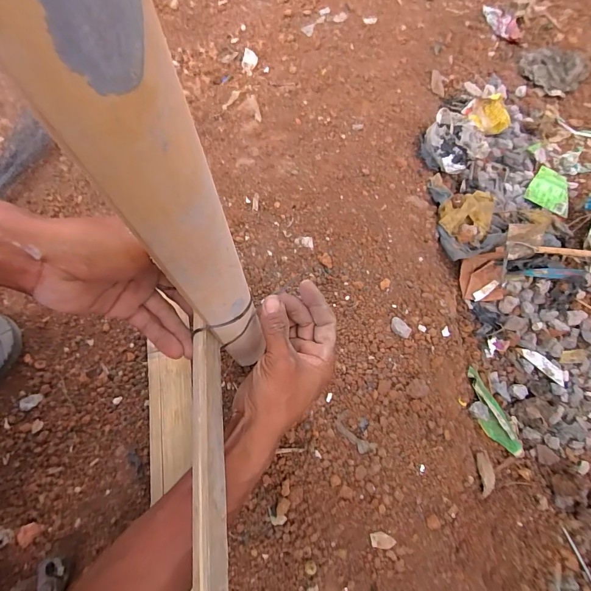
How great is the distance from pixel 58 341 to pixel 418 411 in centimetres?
46.5

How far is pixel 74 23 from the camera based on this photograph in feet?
0.246

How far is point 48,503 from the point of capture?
39.5 cm

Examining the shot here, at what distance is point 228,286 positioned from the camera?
0.730 ft

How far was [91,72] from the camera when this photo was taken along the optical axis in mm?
84

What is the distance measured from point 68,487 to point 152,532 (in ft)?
0.627

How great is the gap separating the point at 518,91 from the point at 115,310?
818 millimetres

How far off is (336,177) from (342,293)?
18.7 centimetres

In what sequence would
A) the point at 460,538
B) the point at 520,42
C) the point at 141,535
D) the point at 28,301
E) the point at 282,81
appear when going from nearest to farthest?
1. the point at 141,535
2. the point at 460,538
3. the point at 28,301
4. the point at 282,81
5. the point at 520,42

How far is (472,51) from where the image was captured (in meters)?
0.710

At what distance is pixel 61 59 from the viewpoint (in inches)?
3.09

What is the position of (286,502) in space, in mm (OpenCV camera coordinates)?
(-9, 217, 367)

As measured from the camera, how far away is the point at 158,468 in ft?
1.199

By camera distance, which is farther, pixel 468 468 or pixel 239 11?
pixel 239 11

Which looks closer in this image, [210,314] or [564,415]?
[210,314]

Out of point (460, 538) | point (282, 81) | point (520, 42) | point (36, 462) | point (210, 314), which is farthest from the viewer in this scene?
point (520, 42)

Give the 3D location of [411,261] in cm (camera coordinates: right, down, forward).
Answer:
(16.2, -4.7, 48.7)

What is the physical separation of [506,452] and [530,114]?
0.621m

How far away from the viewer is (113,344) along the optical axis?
0.461 meters

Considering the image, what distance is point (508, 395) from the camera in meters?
0.496

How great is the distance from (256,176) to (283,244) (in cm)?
12.9

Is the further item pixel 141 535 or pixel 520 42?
pixel 520 42

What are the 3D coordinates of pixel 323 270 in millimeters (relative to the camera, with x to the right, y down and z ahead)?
(38, -34, 475)
